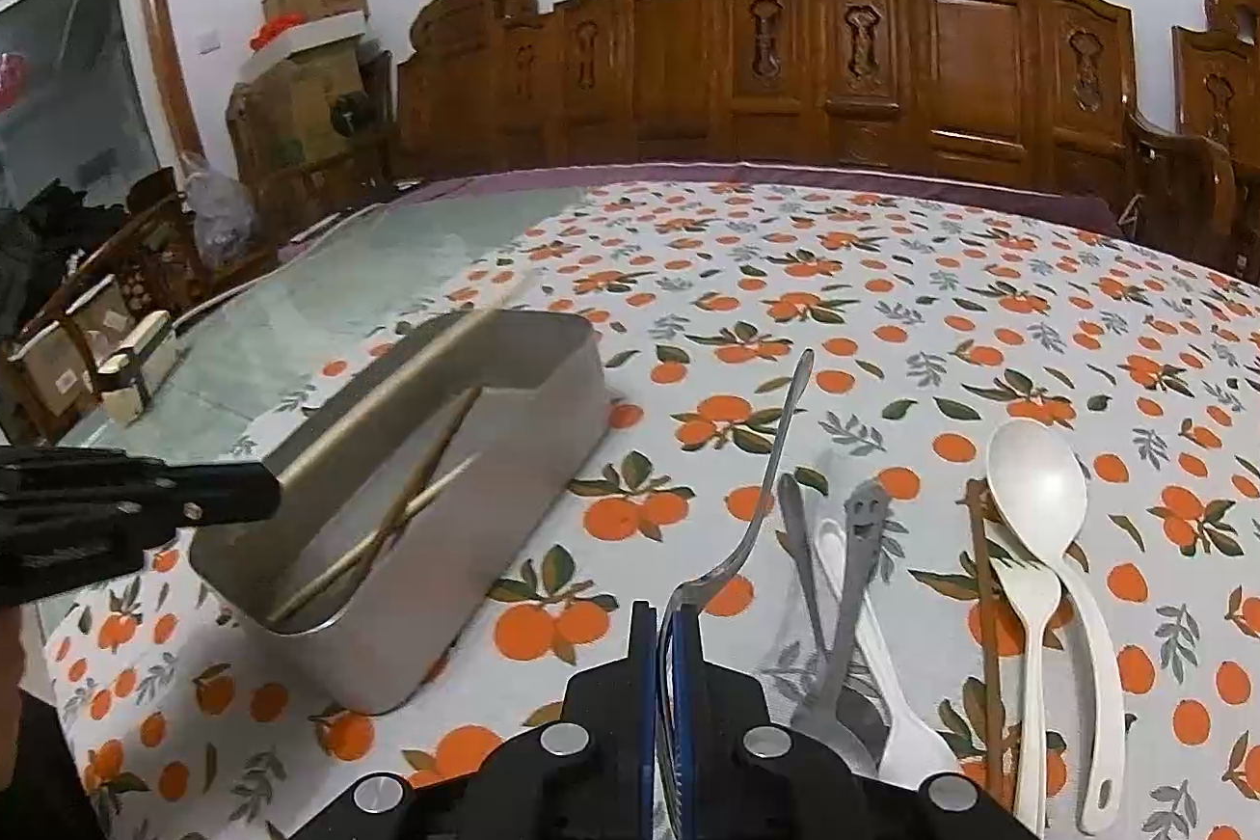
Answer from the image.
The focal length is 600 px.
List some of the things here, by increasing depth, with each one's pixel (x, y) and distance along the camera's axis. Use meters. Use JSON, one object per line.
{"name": "white plastic spoon", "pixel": [913, 752], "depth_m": 0.145}
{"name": "wooden chopstick", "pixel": [997, 786], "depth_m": 0.145}
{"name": "silver metal spoon", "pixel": [853, 713], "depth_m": 0.173}
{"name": "white plastic fork", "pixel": [1033, 591], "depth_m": 0.175}
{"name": "silver metal spoon", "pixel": [817, 716], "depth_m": 0.178}
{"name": "white plastic ladle", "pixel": [1036, 482], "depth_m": 0.213}
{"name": "clear plastic bag", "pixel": [224, 212], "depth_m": 1.384}
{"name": "cardboard box", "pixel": [281, 119], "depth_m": 1.403}
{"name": "wooden chair", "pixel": [289, 200], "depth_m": 1.458}

